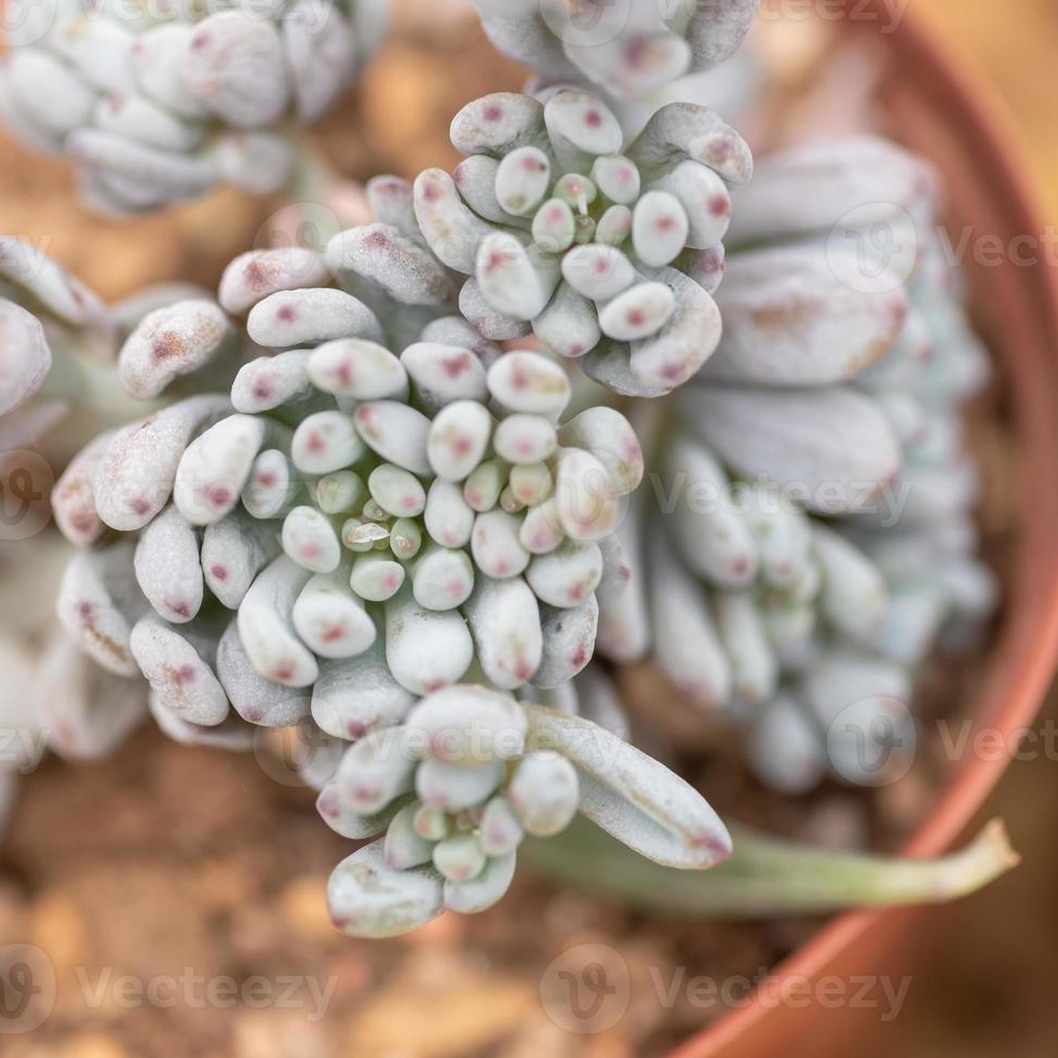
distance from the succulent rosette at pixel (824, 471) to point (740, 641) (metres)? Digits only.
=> 0.014
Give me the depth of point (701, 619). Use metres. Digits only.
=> 0.146
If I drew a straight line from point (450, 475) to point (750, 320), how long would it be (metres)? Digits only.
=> 0.031
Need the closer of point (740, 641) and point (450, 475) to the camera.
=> point (450, 475)
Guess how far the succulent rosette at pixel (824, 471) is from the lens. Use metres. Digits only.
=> 0.141
